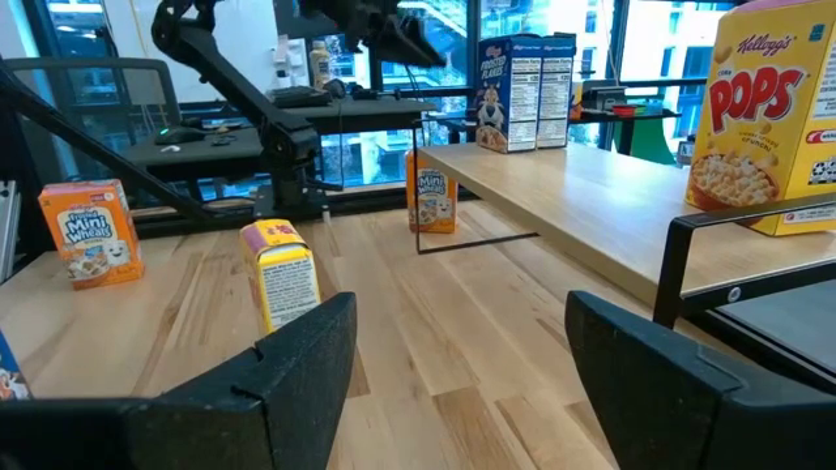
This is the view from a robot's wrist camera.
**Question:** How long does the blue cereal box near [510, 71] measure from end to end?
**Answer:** Approx. 4.7 in.

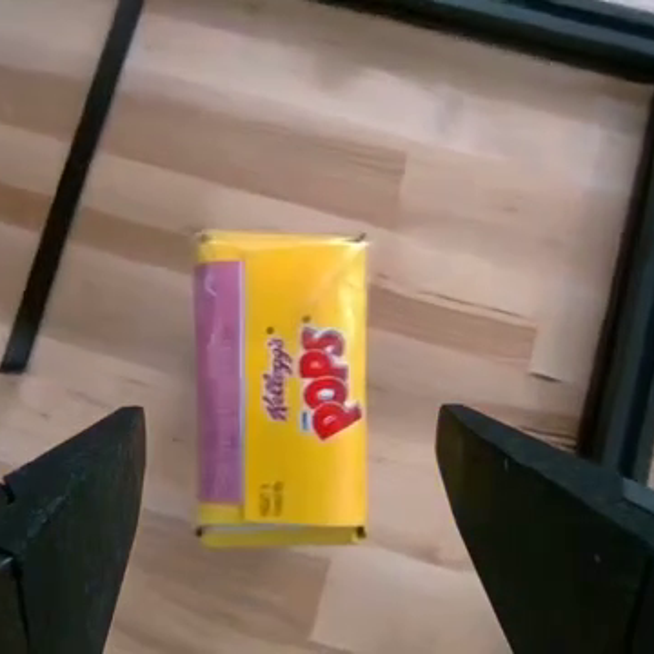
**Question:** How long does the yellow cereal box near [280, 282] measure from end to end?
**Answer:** Approx. 2.6 in.

